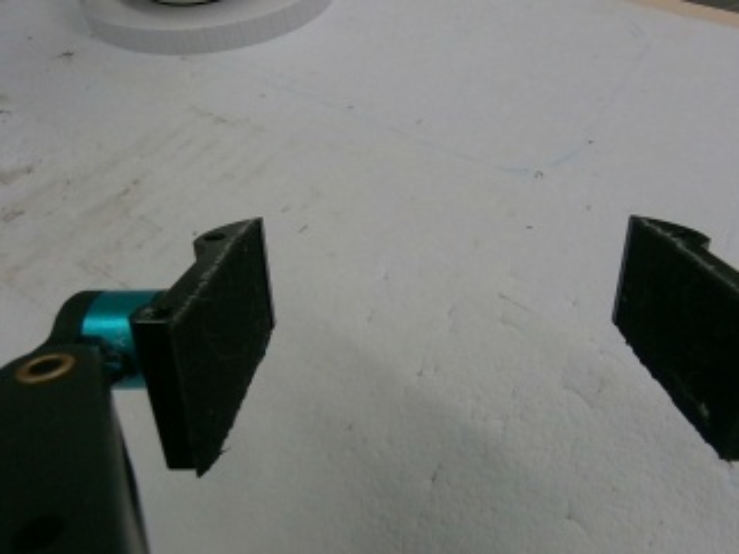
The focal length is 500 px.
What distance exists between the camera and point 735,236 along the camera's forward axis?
18.7cm

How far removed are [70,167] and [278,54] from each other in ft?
0.431

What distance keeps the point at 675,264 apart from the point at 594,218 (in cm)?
11.8

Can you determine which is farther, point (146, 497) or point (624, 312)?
point (146, 497)

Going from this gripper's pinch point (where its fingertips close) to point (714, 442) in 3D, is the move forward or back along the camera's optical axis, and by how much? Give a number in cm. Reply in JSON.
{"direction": "back", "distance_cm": 3.4}

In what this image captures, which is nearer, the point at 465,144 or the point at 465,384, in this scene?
the point at 465,384

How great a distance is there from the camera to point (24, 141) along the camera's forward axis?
10.18 inches

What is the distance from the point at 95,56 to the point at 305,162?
0.578ft

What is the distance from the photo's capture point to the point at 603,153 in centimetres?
22.4

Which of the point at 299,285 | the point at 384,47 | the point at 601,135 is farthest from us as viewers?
the point at 384,47

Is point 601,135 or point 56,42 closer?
point 601,135

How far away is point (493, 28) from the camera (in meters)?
0.306

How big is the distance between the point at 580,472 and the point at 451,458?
0.036 metres

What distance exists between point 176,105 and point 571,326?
22.7cm

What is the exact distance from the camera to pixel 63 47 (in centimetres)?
32.1

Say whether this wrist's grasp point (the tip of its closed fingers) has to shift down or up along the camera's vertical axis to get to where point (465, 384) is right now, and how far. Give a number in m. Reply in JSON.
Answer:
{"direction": "down", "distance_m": 0.027}

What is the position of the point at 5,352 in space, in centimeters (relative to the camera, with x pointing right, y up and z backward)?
(-12.3, -2.6, -17.8)

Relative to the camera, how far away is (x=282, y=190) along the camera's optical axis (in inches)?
8.72

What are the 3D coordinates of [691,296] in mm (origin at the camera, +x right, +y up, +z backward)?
(56, -3, -83)

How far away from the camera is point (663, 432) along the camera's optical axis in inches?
5.58

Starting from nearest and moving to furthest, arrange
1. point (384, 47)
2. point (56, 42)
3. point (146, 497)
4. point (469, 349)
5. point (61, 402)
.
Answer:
point (61, 402) < point (146, 497) < point (469, 349) < point (384, 47) < point (56, 42)

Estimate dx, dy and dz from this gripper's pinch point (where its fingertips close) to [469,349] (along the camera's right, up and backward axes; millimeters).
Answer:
(17, -18, -53)

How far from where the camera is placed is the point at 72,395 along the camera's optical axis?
0.213 feet

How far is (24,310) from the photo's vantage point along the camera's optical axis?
0.189 metres

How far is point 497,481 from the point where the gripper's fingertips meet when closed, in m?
0.060

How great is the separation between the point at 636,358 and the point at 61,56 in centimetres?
35.3

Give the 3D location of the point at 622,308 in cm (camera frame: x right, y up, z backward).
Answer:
(5.7, -0.7, -11.0)
